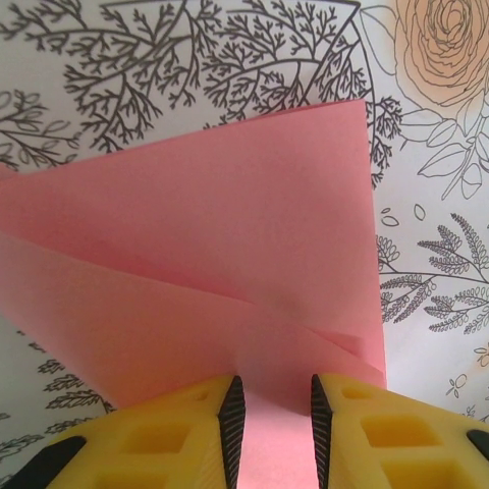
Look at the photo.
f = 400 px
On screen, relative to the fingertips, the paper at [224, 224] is higher.
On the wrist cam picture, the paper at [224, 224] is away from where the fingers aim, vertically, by 4.1cm up.
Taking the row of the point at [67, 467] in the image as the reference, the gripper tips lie above it.
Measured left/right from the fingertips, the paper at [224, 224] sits 1.1cm to the left.
